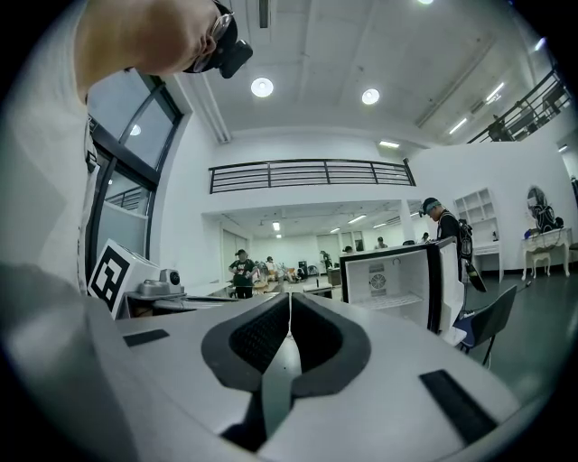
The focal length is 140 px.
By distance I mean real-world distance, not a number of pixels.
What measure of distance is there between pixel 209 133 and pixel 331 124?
3.463 metres

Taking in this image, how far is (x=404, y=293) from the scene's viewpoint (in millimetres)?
584

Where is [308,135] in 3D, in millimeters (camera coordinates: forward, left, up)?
(3600, -537, 2700)

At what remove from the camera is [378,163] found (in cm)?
347.8

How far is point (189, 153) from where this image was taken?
2.331 m

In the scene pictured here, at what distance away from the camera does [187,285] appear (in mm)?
2224

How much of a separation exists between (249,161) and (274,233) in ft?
9.318

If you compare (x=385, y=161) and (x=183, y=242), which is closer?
(x=183, y=242)

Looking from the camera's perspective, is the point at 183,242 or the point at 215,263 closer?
the point at 183,242

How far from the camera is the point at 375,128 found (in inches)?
131.77

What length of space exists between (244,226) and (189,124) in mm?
3631

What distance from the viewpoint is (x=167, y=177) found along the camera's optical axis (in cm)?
185.3

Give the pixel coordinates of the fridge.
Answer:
(397,282)

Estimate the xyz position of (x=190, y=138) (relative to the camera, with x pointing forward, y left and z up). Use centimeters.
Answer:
(226.9, 217.1, 192.1)

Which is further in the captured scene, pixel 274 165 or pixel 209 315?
pixel 274 165

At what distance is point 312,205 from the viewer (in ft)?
10.577

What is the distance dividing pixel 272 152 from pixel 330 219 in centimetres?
297.1

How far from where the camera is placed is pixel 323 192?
3158 millimetres
